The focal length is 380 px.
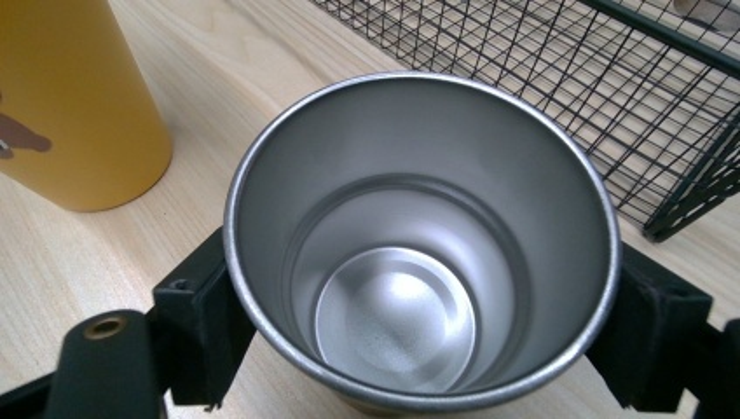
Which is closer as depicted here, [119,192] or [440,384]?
[440,384]

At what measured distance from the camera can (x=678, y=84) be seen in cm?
22.8

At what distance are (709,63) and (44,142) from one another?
8.52 inches

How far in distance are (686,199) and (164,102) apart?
25.3cm

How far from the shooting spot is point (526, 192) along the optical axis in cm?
9.0

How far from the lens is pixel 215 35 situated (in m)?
0.240

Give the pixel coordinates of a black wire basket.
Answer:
(681, 112)

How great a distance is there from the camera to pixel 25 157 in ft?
0.432

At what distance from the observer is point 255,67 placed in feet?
0.740

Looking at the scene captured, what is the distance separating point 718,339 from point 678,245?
0.136 m

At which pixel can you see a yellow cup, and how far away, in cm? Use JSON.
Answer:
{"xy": [68, 105], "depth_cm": 12.6}

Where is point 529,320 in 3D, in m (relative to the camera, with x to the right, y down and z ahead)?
(0.037, 0.026, 0.088)

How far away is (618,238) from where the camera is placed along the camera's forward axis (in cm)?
6.9

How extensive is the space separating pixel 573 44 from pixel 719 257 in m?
0.153

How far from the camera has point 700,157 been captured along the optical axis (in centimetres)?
19.4

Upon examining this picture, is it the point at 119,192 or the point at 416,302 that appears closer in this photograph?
the point at 416,302

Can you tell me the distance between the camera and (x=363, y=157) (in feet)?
0.328

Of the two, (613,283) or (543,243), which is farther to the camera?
(543,243)

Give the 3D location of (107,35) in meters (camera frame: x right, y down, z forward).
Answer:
(-0.091, -0.060, 0.130)
